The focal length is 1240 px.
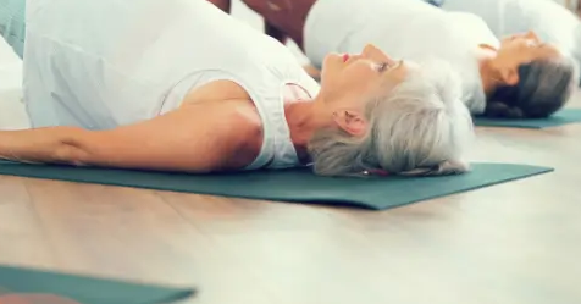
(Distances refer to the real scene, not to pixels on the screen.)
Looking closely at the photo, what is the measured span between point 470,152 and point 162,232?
1.39m

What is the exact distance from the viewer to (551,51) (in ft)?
11.8

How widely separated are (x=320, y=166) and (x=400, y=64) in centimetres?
32

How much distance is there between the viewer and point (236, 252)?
6.31 feet

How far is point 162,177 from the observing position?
2.61m

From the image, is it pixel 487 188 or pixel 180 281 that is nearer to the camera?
pixel 180 281

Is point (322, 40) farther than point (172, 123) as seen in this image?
Yes

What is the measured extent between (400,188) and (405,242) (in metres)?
0.49

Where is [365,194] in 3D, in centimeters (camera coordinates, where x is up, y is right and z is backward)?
(-8, 15, -241)

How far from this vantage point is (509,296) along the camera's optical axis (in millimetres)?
1673

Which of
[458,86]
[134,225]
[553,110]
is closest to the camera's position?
[134,225]

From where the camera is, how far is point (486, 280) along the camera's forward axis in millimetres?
1767

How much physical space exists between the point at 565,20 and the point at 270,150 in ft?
8.97

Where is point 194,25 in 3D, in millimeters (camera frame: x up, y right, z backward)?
(275, -208, -2669)

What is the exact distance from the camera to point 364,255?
191 centimetres

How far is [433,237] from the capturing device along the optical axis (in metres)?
2.08

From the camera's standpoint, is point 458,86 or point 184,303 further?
point 458,86

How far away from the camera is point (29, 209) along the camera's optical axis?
2290 millimetres

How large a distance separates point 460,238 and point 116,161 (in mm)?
864

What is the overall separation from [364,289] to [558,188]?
3.67ft

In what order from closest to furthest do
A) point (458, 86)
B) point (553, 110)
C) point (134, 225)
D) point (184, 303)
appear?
point (184, 303) → point (134, 225) → point (458, 86) → point (553, 110)

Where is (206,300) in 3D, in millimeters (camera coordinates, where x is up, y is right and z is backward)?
(-193, -109, -1605)

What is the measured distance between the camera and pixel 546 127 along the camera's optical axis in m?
3.92
